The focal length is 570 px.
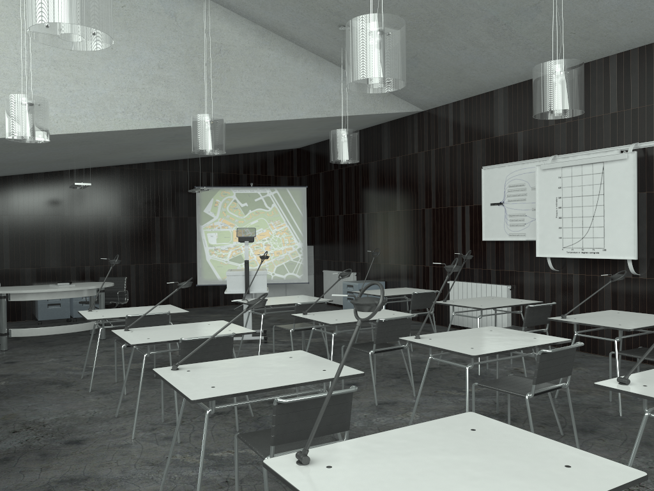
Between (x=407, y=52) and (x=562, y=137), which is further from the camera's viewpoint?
(x=407, y=52)

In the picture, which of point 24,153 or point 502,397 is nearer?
point 502,397

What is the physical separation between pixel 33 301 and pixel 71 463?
22.8 ft

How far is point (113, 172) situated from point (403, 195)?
5.18 meters

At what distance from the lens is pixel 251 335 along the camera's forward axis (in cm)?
727

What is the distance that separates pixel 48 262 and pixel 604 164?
8.54m

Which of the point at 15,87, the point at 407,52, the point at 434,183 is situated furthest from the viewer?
the point at 434,183

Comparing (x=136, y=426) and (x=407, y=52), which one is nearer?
(x=136, y=426)

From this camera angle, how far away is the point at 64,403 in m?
4.67

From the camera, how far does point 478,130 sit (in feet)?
25.3

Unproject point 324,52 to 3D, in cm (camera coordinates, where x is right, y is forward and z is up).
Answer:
(-3, 759, 259)

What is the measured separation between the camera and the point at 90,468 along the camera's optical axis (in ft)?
11.0

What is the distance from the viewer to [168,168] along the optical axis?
1066cm

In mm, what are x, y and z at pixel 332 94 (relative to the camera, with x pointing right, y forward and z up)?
(75, 7830, 2079)

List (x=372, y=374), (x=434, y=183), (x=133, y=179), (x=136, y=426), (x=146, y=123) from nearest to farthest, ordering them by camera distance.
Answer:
(x=136, y=426)
(x=372, y=374)
(x=146, y=123)
(x=434, y=183)
(x=133, y=179)

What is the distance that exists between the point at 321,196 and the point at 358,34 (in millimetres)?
8022

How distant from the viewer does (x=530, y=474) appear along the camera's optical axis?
1.65 meters

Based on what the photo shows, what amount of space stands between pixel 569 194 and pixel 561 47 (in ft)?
5.26

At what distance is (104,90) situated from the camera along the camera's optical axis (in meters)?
6.29

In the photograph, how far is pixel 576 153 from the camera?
21.1 ft

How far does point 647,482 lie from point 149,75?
239 inches

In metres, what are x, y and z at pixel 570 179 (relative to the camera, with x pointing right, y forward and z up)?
(2.69, 6.25, 0.72)

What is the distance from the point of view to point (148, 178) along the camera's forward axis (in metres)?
10.5
